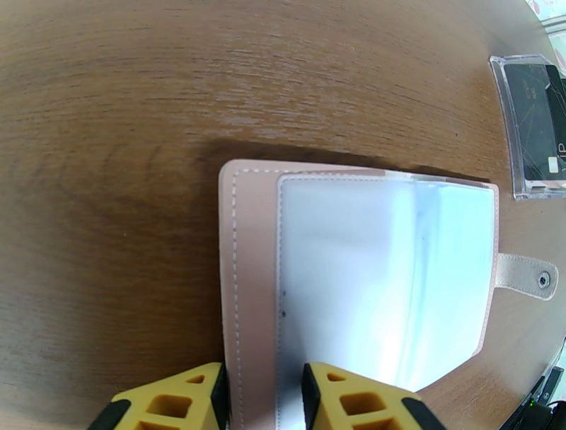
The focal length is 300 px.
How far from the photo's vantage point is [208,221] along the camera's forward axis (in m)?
0.085

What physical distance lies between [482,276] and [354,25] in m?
0.142

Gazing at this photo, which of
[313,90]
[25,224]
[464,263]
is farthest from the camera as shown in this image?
[464,263]

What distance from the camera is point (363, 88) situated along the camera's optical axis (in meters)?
0.099

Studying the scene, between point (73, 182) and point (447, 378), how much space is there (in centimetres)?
19.9

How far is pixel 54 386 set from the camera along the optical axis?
6.9cm

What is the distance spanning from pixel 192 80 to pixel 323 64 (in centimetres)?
4.6

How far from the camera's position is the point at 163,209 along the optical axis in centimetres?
8.0

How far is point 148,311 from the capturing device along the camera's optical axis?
3.17 inches

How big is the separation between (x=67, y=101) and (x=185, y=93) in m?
0.038

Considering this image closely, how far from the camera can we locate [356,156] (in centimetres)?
10.0

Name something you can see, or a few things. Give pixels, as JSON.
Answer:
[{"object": "cards", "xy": [534, 124]}]

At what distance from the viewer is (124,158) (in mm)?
76

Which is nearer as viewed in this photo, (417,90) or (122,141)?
(122,141)

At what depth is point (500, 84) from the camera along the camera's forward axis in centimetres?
13.6

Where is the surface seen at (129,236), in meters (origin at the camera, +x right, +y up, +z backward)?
(-0.040, -0.004, -0.078)

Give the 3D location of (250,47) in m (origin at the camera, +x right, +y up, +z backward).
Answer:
(-0.007, 0.057, -0.085)
